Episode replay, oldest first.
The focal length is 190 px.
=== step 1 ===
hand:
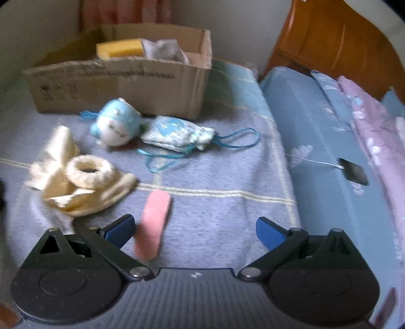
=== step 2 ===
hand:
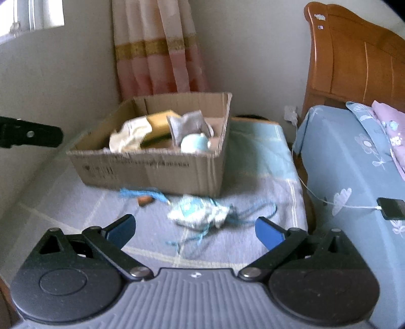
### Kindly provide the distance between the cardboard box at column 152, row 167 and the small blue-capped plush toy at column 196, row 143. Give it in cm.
7.4

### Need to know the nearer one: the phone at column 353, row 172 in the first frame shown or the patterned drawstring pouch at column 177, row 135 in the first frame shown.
patterned drawstring pouch

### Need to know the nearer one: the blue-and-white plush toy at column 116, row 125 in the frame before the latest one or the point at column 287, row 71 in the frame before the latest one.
blue-and-white plush toy at column 116, row 125 in the frame before the latest one

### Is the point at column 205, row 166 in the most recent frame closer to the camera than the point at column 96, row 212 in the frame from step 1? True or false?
false

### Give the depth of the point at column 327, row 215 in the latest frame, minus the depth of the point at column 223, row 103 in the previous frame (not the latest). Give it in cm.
30.6

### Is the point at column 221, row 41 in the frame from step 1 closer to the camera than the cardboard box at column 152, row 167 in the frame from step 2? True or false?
false

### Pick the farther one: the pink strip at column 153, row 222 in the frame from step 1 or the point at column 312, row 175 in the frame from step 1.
point at column 312, row 175 in the frame from step 1

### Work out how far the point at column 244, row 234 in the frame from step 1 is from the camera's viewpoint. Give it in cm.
16.2

